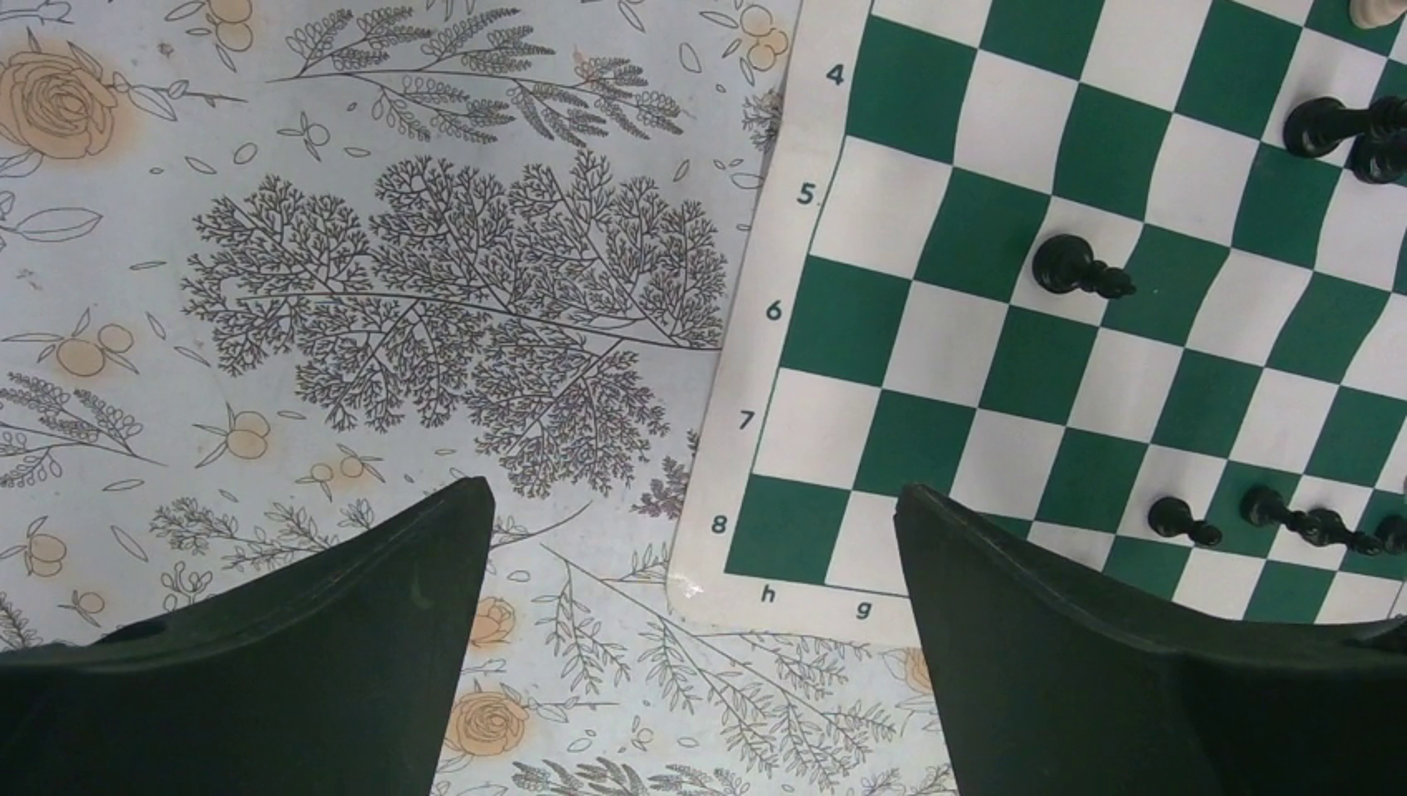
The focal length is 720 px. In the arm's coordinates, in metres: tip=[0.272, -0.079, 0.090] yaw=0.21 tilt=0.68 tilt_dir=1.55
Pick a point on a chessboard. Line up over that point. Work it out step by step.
Chessboard: at (1004, 123)
Where the gripper would land: (652, 407)
Error right in the image: about 0.114 m
Error up in the image: about 0.090 m
Image right, in the arm's axes = (cos(yaw), sin(yaw)) = (cos(0.21), sin(0.21)) = (0.978, 0.208)
Image up, in the arm's axes = (-sin(yaw), cos(yaw)) = (-0.208, 0.978)
Move = error right * image right + error up * image up = 0.114 * (0.978, 0.208) + 0.090 * (-0.208, 0.978) = (0.093, 0.112) m
New position = tip + move = (0.272, -0.079) + (0.093, 0.112) = (0.365, 0.033) m
Distance to move = sqrt(0.093^2 + 0.112^2) = 0.146 m
Lined up before the move (within 0.02 m)? 0.146 >= 0.02, so no
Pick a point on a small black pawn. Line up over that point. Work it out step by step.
Small black pawn: at (1067, 269)
Where the gripper would land: (652, 407)
Error right in the image: about 0.135 m
Error up in the image: about 0.044 m
Image right, in the arm's axes = (cos(yaw), sin(yaw)) = (cos(0.21), sin(0.21)) = (0.978, 0.208)
Image up, in the arm's axes = (-sin(yaw), cos(yaw)) = (-0.208, 0.978)
Move = error right * image right + error up * image up = 0.135 * (0.978, 0.208) + 0.044 * (-0.208, 0.978) = (0.123, 0.071) m
New position = tip + move = (0.272, -0.079) + (0.123, 0.071) = (0.395, -0.008) m
Distance to move = sqrt(0.123^2 + 0.071^2) = 0.142 m
Lined up before the move (within 0.02 m)? 0.142 >= 0.02, so no
